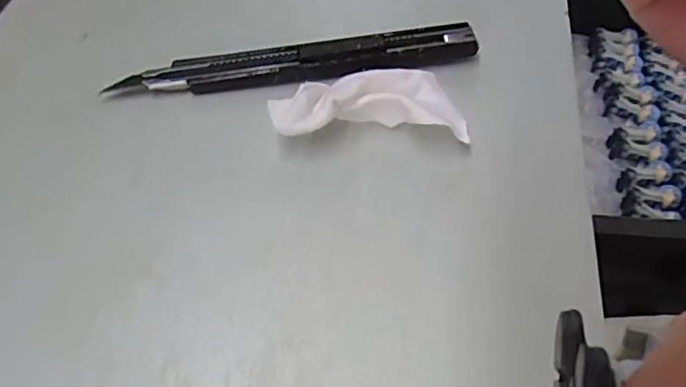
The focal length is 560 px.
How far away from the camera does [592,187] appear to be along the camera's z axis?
25.20 inches

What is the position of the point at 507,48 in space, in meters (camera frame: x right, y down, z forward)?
(0.070, -0.061, 0.237)

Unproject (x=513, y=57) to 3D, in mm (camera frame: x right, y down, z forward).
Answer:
(72, -57, 236)

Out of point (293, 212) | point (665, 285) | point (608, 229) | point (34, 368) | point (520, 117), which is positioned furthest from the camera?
point (665, 285)

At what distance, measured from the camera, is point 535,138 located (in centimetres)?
21.5

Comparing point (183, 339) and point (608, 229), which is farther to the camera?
point (608, 229)

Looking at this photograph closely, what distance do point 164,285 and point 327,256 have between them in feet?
0.174

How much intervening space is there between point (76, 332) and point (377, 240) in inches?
3.82

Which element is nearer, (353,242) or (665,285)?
(353,242)

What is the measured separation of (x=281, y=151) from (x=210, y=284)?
5.7 centimetres

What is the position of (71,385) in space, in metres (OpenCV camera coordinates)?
(-0.078, 0.055, 0.160)

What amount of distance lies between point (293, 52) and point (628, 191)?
0.526 m

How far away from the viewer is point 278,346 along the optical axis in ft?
0.548

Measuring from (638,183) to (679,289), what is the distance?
0.121 metres

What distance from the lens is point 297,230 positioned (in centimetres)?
19.0

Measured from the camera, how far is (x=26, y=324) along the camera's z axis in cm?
17.0

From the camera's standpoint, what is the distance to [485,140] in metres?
0.214

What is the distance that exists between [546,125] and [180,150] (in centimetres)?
14.1

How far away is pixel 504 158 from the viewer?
20.8 cm

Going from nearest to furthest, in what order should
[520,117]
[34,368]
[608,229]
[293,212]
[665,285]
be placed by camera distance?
[34,368], [293,212], [520,117], [608,229], [665,285]

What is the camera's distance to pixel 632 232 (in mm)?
516

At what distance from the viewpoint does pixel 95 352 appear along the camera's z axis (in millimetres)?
166

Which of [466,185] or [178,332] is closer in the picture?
[178,332]
